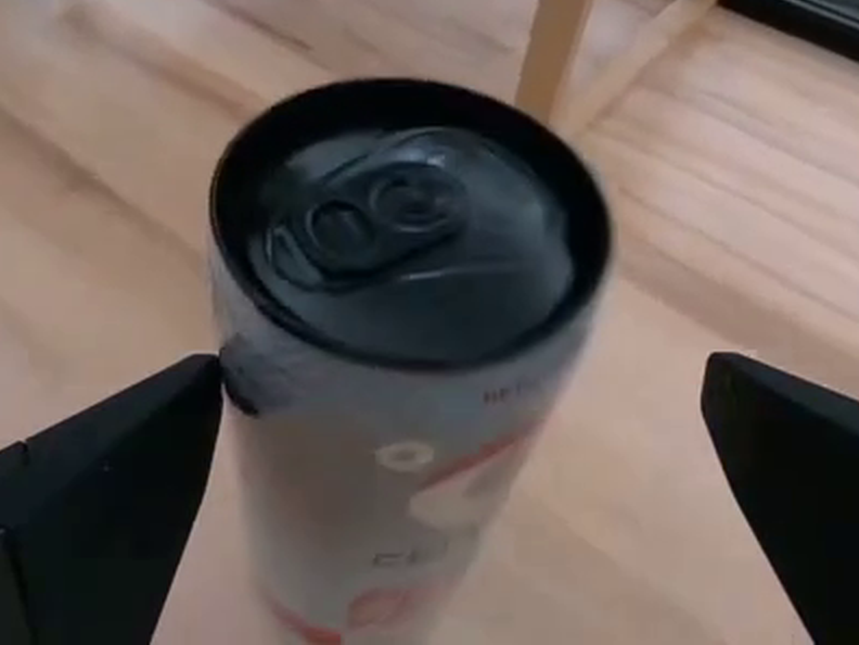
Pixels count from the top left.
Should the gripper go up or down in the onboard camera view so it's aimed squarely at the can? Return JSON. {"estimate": "up"}
